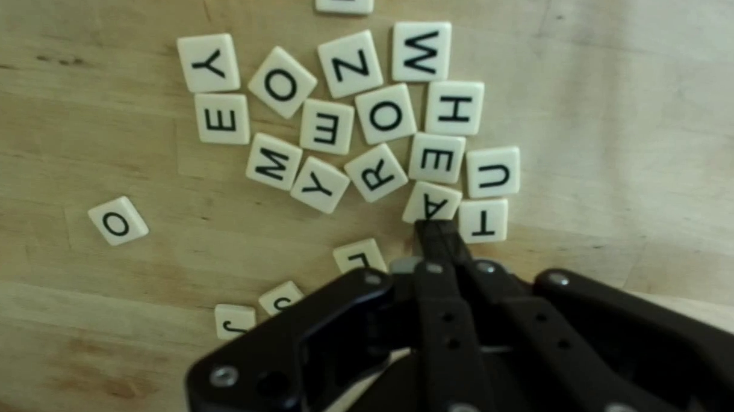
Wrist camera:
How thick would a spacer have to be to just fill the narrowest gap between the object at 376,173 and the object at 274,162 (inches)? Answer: 0.7
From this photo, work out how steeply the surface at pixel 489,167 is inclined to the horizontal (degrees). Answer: 2
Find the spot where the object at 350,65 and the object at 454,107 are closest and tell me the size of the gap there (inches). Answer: 0.6
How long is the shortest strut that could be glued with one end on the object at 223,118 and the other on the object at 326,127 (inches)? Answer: 0.8
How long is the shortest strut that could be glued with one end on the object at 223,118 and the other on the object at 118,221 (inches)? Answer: 1.8
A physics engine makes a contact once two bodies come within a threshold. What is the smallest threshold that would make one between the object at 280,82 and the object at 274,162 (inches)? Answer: 0.4
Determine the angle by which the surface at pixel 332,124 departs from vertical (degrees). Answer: 89
